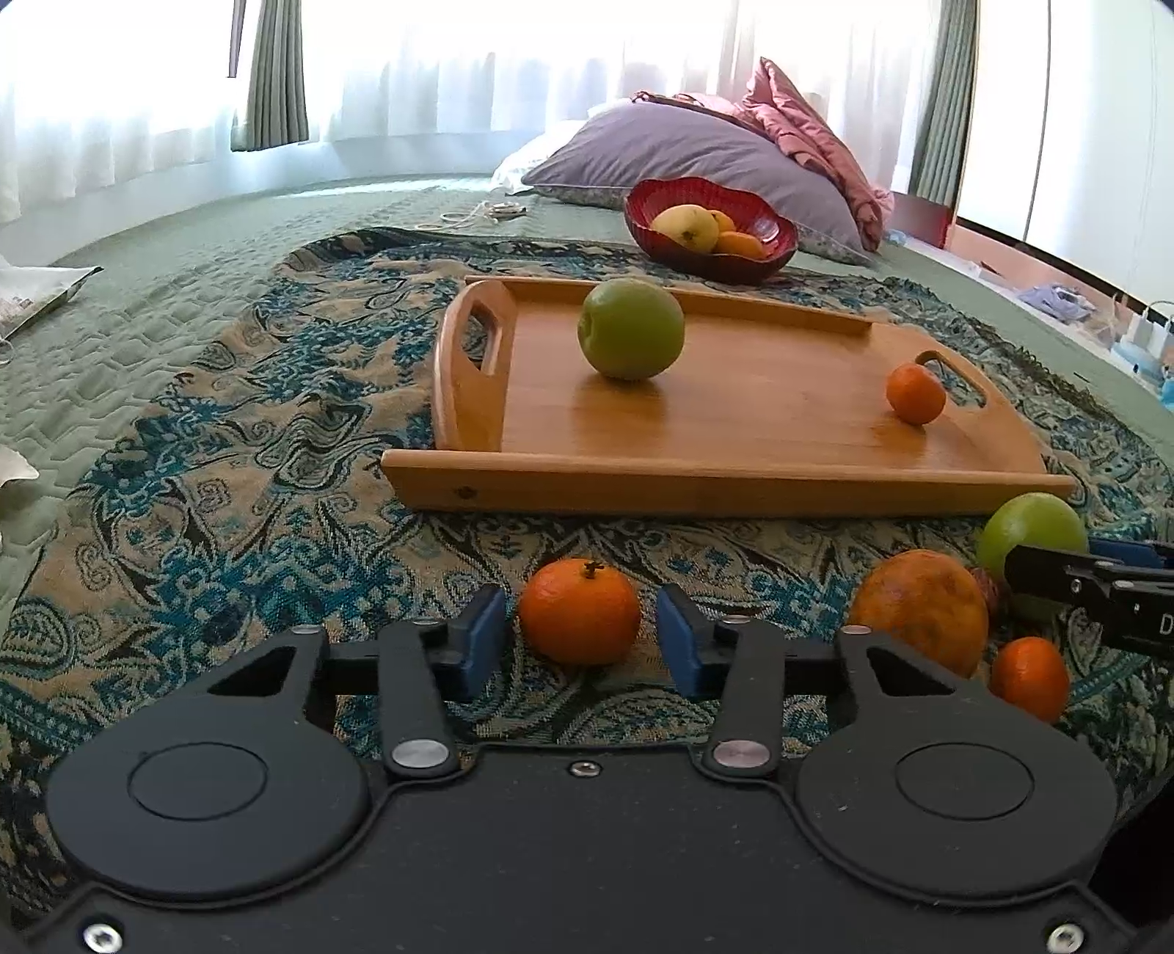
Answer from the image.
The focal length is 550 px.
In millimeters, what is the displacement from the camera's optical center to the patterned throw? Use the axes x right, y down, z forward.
(-165, -3, 229)

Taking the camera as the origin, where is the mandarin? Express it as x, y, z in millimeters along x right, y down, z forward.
(-1, 41, 147)

